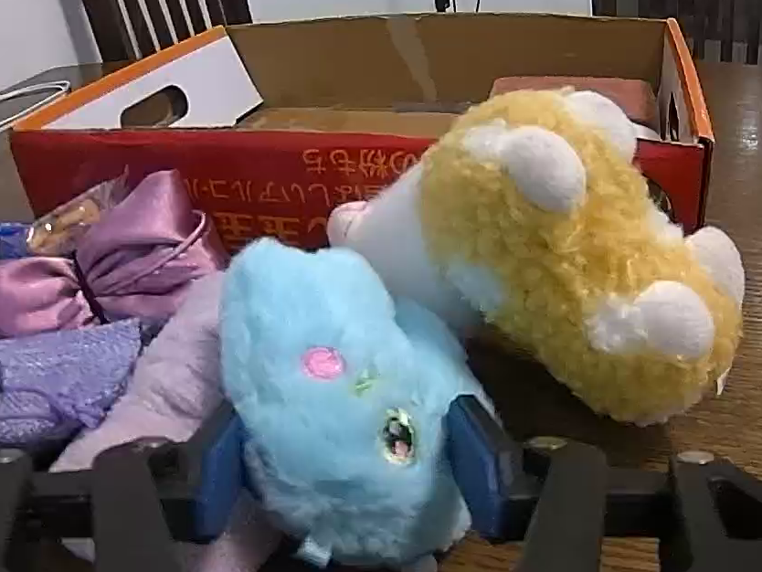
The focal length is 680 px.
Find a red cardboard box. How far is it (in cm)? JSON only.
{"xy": [244, 136], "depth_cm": 26.4}
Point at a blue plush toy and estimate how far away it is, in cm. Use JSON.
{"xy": [340, 379], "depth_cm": 13.0}
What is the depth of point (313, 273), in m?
0.144
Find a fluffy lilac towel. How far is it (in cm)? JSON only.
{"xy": [173, 392], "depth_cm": 16.9}
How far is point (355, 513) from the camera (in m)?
0.126
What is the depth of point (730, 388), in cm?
20.1
